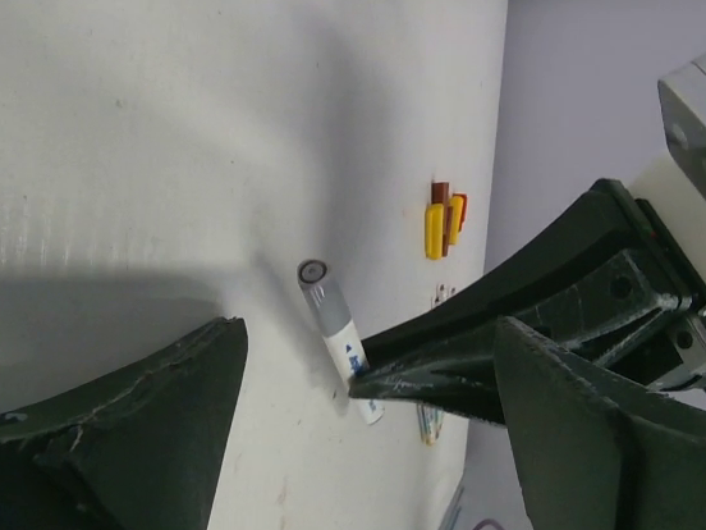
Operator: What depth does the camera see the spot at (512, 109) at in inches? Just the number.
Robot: 28.6
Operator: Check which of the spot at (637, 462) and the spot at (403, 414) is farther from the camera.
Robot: spot at (403, 414)
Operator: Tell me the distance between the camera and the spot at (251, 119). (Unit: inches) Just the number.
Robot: 6.1
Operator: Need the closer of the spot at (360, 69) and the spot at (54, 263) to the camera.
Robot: spot at (54, 263)
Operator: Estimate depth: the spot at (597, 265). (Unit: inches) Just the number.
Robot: 7.1
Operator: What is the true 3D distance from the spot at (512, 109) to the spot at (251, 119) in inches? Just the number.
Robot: 25.8
